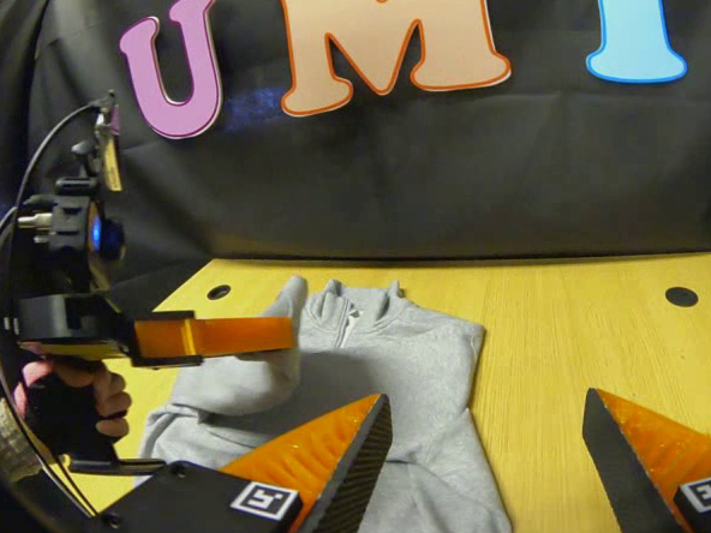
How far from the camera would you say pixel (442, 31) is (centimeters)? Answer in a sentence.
The z-distance from the camera to pixel (442, 31) is 45.9 cm.
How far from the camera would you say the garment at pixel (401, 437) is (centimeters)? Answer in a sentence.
The z-distance from the camera to the garment at pixel (401, 437) is 36.0 cm.
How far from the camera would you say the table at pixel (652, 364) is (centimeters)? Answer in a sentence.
The z-distance from the camera to the table at pixel (652, 364) is 34.6 cm.
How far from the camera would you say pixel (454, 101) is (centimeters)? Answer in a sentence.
The z-distance from the camera to pixel (454, 101) is 51.7 cm.
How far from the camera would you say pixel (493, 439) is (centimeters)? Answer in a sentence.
The z-distance from the camera to pixel (493, 439) is 34.5 cm.
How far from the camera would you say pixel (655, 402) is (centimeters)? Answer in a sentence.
The z-distance from the camera to pixel (655, 402) is 30.1 cm.
